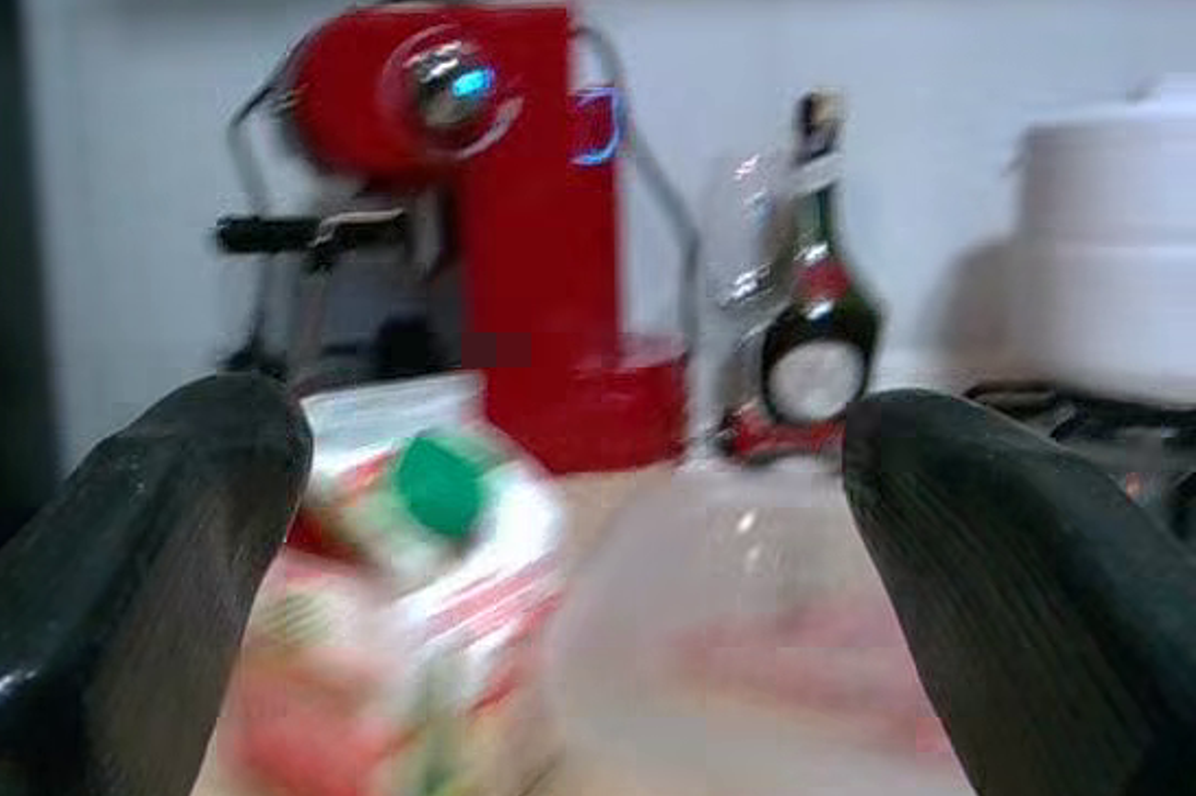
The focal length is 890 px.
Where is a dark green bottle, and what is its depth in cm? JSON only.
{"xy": [818, 342], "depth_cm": 61.2}
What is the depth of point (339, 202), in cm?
60.0
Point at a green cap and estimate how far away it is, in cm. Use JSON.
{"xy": [440, 473], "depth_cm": 22.0}
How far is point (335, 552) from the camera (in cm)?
20.4
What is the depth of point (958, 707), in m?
0.08
